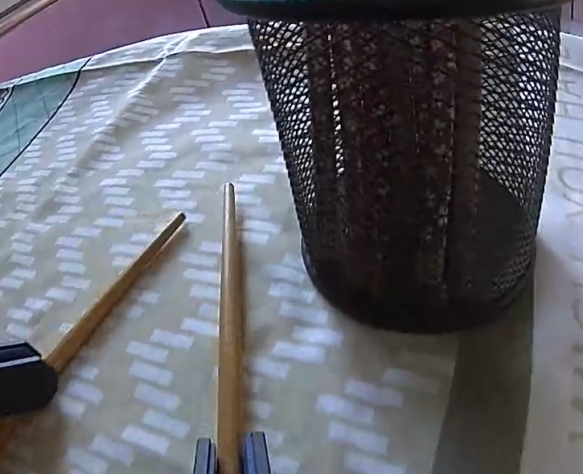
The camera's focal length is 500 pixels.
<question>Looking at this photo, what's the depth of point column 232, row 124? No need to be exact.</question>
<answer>25 centimeters</answer>
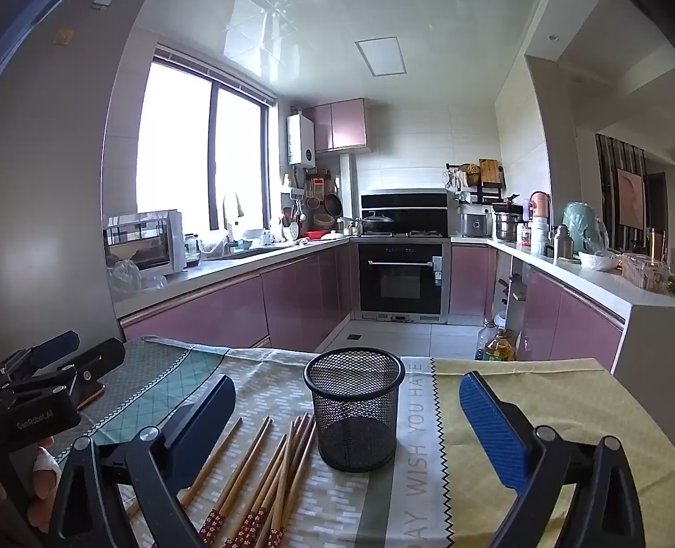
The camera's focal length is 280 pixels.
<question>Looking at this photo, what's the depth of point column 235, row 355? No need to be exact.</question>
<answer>44 centimeters</answer>
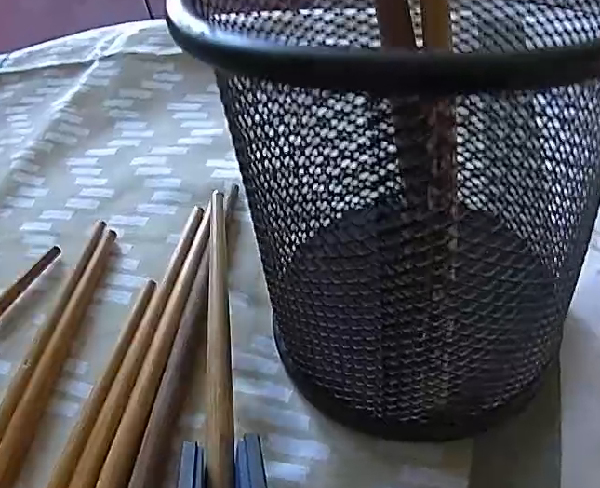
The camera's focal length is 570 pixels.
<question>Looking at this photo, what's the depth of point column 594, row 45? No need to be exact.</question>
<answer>6 centimeters</answer>
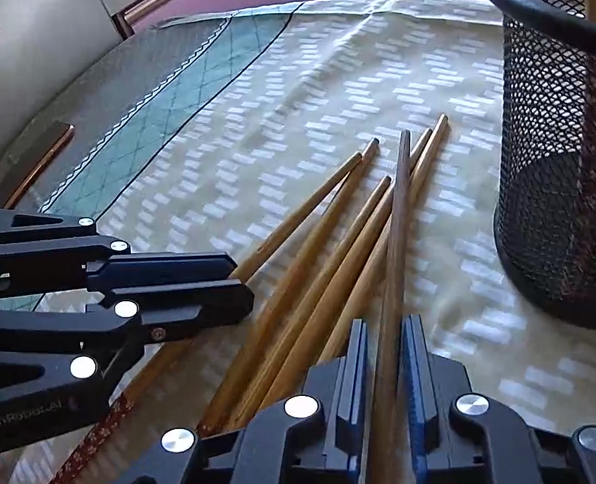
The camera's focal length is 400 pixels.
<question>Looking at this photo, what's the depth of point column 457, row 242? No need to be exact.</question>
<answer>14 centimeters</answer>
